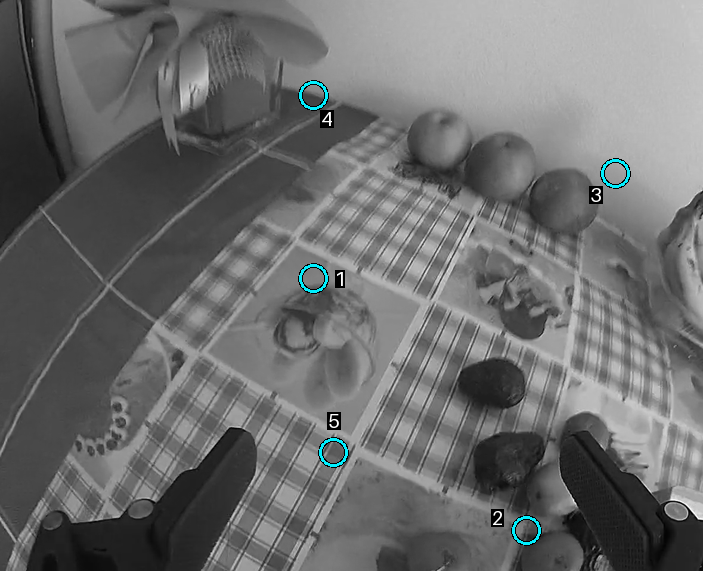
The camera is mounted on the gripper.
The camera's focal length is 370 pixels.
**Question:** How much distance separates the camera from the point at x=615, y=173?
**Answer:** 330 mm.

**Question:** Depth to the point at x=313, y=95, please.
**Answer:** 472 mm.

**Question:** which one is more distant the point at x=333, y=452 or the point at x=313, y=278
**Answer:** The point at x=313, y=278.

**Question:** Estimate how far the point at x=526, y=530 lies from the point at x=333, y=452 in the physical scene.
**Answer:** 131 mm.

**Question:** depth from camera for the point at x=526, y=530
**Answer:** 168 mm.

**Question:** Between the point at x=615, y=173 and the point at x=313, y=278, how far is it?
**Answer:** 357 mm.

